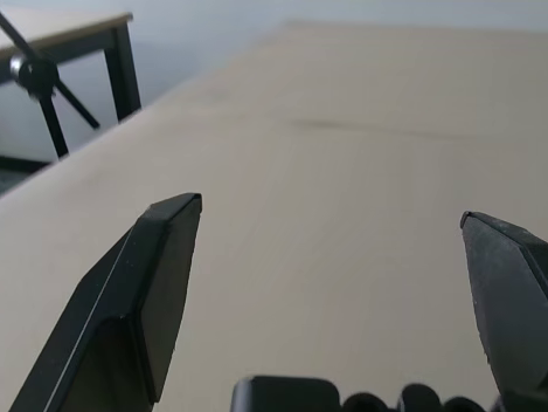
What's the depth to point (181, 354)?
Maybe 20.2 cm.

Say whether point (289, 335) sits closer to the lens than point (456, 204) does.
Yes

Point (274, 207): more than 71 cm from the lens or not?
No

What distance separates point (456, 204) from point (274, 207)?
Straight line: 11.5 cm.

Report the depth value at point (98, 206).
About 32.1 cm from the camera.

